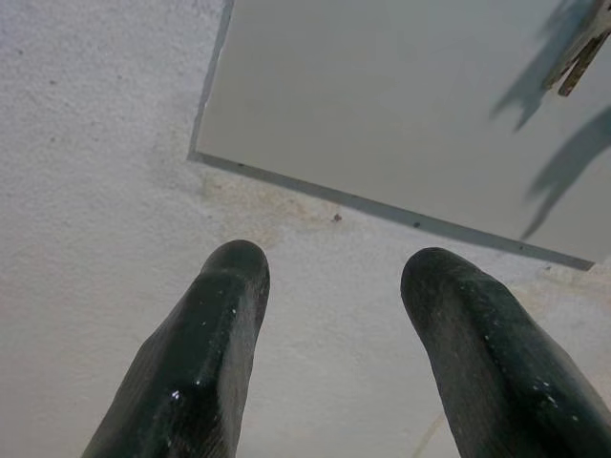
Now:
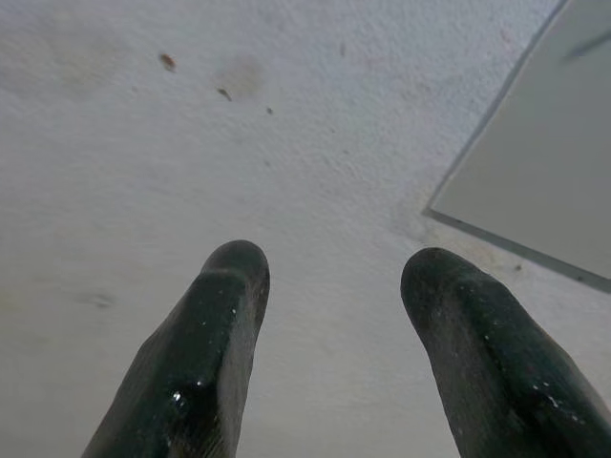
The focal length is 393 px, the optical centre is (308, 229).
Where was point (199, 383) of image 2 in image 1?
on the gripper
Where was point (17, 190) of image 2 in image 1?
out of view
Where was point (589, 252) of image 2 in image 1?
[418, 189]
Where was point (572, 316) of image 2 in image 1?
hidden
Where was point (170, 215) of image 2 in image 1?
out of view
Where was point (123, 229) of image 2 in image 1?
out of view
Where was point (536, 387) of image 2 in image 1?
on the gripper
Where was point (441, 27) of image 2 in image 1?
out of view
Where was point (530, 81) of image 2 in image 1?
out of view
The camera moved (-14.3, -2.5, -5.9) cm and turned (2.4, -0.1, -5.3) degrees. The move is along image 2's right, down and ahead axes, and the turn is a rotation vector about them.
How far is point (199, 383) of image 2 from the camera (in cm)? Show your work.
Same point in image 1: it moves with the camera, so can't triangulate
Depth by eye ≈ 5.7 cm
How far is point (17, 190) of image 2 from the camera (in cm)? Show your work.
Same point in image 1: out of view, so can't triangulate
Depth by eye ≈ 25.1 cm
